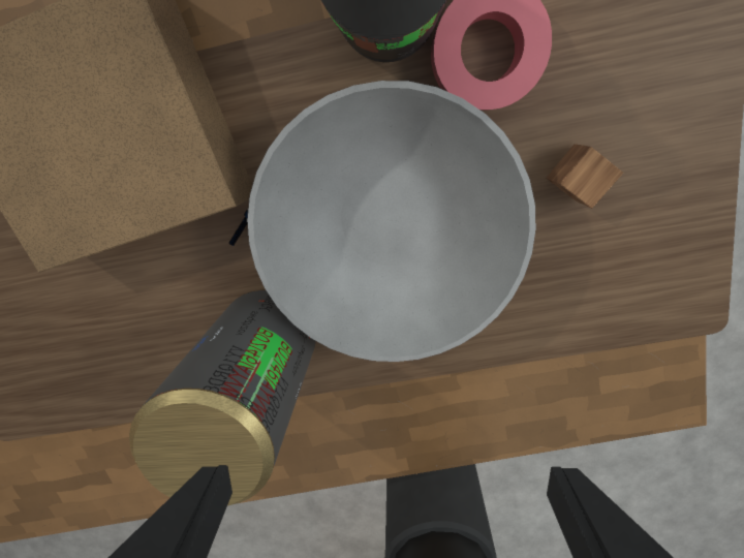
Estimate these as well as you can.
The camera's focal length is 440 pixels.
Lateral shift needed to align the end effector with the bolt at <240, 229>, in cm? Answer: left by 9 cm
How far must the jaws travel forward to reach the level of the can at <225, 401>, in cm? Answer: 8 cm
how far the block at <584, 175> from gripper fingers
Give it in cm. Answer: 21 cm
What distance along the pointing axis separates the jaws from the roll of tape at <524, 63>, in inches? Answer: 7 in
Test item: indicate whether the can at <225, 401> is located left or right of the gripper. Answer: left
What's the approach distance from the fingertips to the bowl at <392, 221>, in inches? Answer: 8 in
